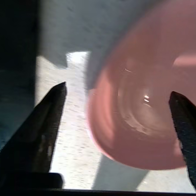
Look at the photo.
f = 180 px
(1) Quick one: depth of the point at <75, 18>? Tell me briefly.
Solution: Its depth is about 111 millimetres.
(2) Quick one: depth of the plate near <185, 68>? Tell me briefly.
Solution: Its depth is about 155 millimetres.
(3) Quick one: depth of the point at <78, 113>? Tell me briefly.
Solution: Its depth is about 164 millimetres.
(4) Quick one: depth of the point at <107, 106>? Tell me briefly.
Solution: Its depth is about 164 millimetres.
